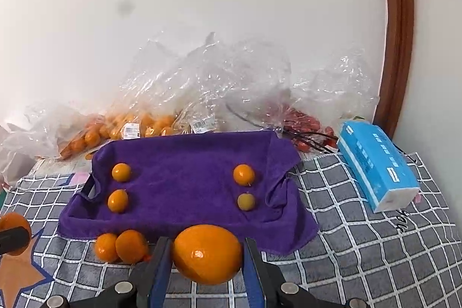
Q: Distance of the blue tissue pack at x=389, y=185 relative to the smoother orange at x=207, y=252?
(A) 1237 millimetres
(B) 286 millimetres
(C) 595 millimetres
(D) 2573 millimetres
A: (B)
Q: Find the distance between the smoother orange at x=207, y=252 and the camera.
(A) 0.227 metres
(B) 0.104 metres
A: (B)
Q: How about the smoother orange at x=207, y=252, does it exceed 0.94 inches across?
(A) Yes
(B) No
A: (A)
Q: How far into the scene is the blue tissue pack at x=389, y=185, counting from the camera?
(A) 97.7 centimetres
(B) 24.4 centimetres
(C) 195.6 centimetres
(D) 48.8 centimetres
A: (B)
